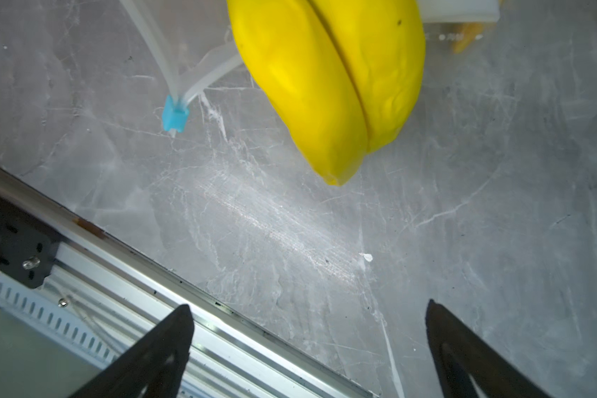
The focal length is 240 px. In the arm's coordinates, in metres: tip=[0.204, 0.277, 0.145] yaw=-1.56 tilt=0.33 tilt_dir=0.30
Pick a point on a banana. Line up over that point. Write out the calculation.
Banana: at (309, 85)
Spot straight below the gripper: (325, 216)
Offset right in the picture ≈ -0.001 m
Offset up in the picture ≈ 0.083 m
Picture right, in the arm's axes = (cos(yaw), sin(yaw)) = (cos(-1.56), sin(-1.56)) = (0.011, -1.000)
Picture up, in the arm's axes = (-sin(yaw), cos(yaw)) = (1.000, 0.011)
Move = offset right · picture right + offset up · picture up = -0.001 · (0.011, -1.000) + 0.083 · (1.000, 0.011) = (0.083, 0.002) m
Target = tip + move = (0.204, 0.277) + (0.083, 0.002) = (0.287, 0.279) m
Length of the move = √(0.083² + 0.002²) = 0.083 m
Already lined up (within 0.02 m)? 0.083 ≥ 0.02, so no
